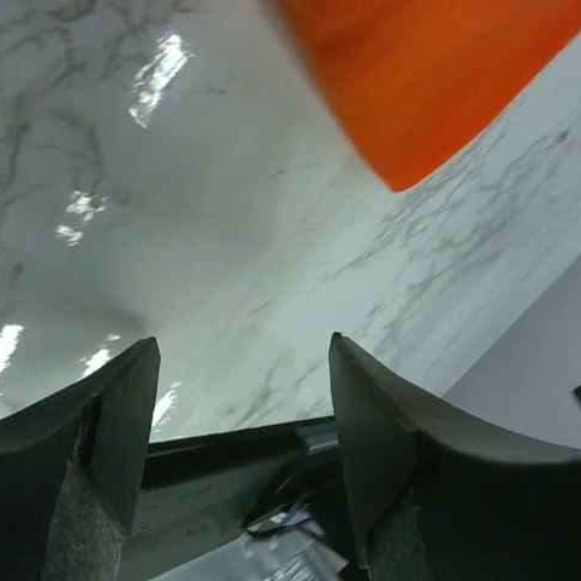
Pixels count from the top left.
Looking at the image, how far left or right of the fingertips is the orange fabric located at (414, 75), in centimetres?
right 4.7 centimetres
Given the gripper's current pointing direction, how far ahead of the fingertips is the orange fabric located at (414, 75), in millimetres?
about 44 millimetres
